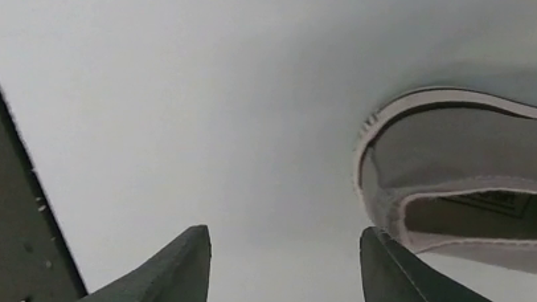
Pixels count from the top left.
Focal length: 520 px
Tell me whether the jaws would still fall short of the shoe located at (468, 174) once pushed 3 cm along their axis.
no
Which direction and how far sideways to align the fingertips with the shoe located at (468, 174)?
0.057 m to the right
